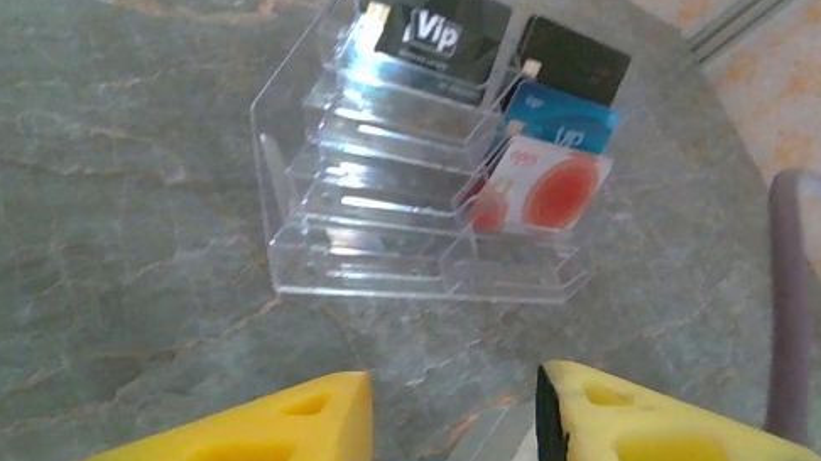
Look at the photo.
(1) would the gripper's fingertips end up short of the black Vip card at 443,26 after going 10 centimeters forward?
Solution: yes
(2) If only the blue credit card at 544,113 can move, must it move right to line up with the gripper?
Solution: no
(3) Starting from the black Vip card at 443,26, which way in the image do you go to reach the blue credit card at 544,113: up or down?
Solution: down
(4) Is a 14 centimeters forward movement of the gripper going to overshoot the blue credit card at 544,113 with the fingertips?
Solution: no
